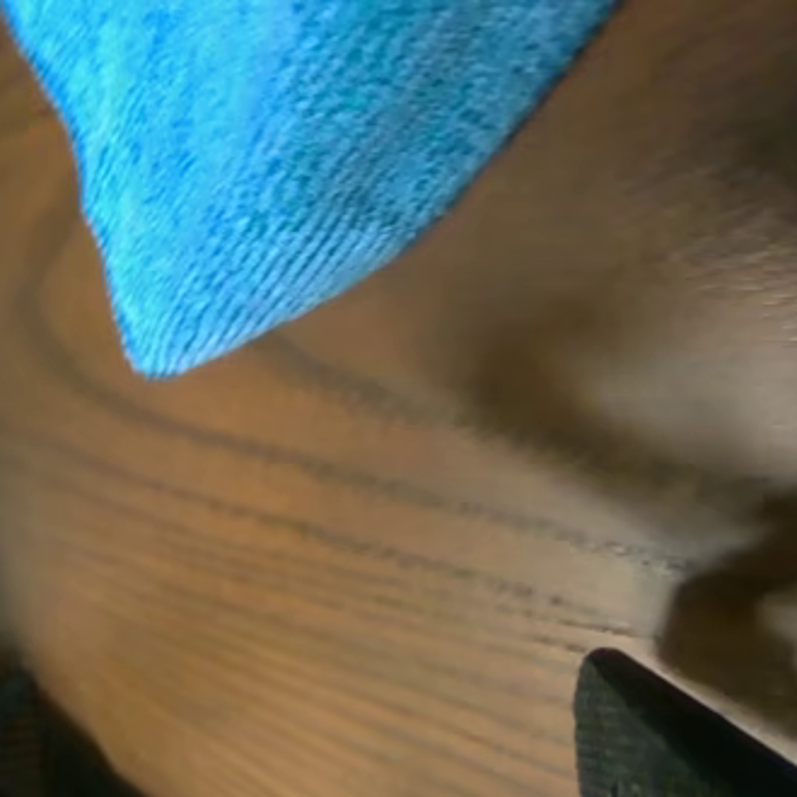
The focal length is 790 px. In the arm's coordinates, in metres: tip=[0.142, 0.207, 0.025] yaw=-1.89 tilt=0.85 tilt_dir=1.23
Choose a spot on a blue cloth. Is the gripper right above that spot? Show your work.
Blue cloth: pixel (377, 88)
Going straight down, the gripper lands at: (483, 596)
Gap right in the image ≈ -0.016 m
Gap up in the image ≈ 0.070 m
Image right, in the arm's axes = (cos(yaw), sin(yaw)) = (cos(-1.89), sin(-1.89)) = (-0.314, -0.949)
Image up, in the arm's axes = (-sin(yaw), cos(yaw)) = (0.949, -0.314)
Move = gap right * image right + gap up * image up = -0.016 * (-0.314, -0.949) + 0.070 * (0.949, -0.314) = (0.071, -0.007) m
New position = tip + move = (0.142, 0.207) + (0.071, -0.007) = (0.213, 0.200) m
Length of the move = sqrt(0.071^2 + (-0.007)^2) = 0.071 m
Lined up (within 0.02 m)? 0.071 >= 0.02, so no
